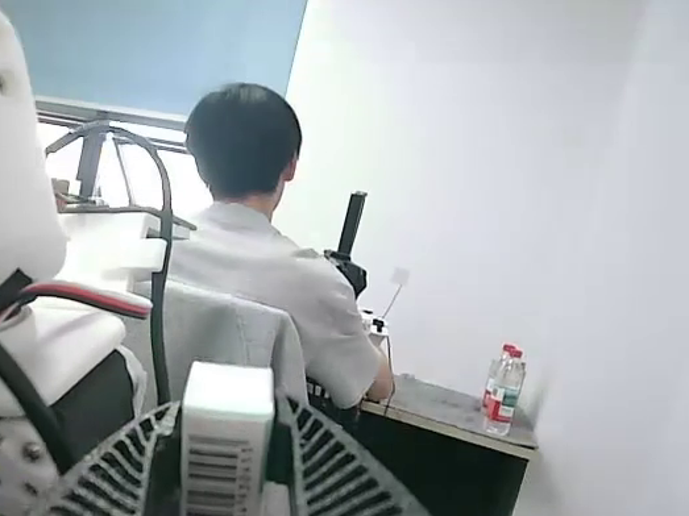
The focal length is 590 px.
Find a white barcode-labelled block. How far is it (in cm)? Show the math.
Position in the image: (221, 500)
Edge pixels: (181, 496), (261, 498)
Size in pixels = √((261 - 181)² + (498 - 496)²) = 80 px
Physical size ≈ 1.8 cm
Depth = focal length × physical size / size in pixels = 590 × 1.8 / 80 = 13.3 cm
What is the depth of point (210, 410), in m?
0.123
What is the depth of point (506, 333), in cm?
180.9
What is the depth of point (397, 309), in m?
1.932
